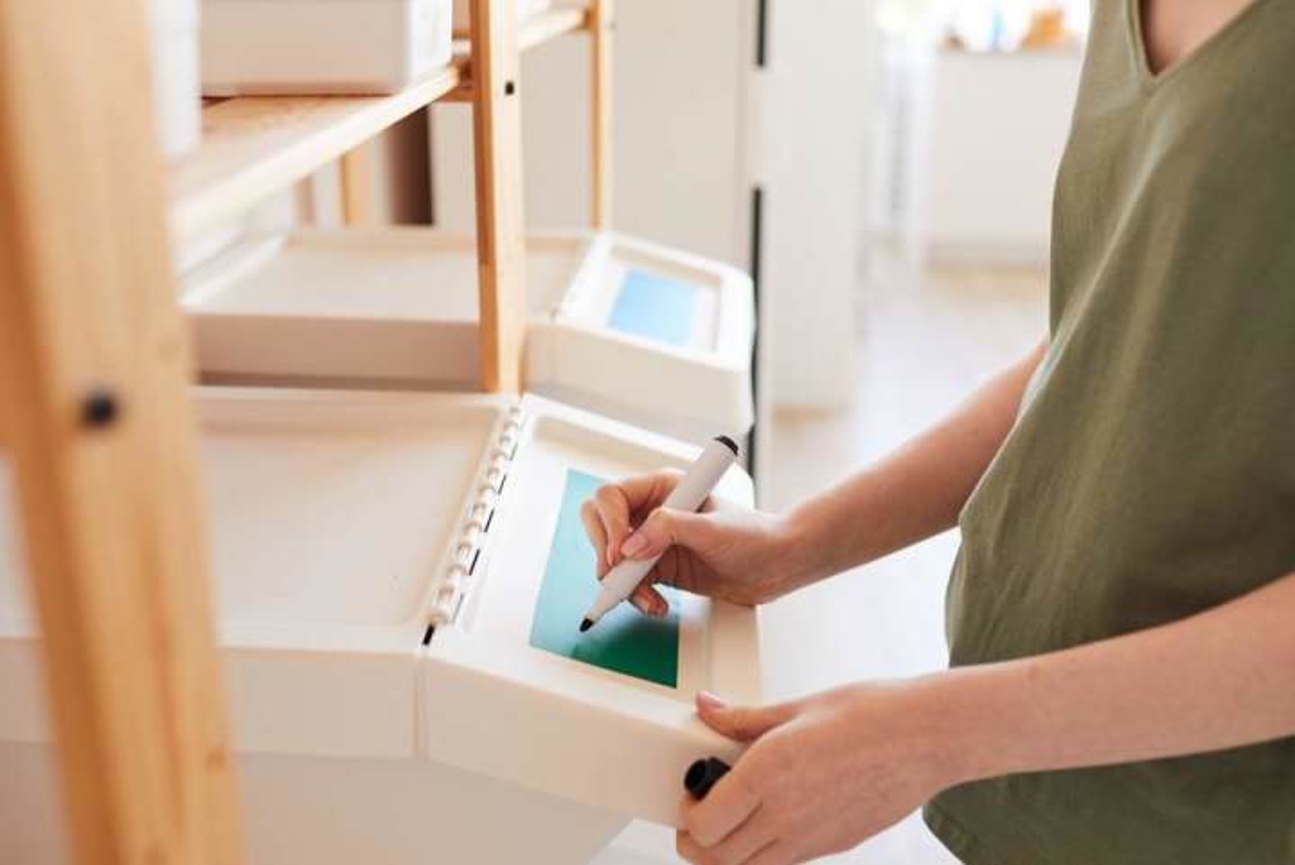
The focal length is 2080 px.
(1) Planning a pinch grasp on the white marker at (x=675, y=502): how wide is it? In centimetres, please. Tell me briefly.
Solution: Maybe 1.5 centimeters.
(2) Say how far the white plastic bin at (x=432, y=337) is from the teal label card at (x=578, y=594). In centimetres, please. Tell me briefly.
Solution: approx 39.6 centimeters
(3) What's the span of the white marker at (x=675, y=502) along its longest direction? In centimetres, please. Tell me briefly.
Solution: It measures roughly 13.6 centimeters.
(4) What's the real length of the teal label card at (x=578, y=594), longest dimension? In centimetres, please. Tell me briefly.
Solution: Around 12.3 centimeters long.
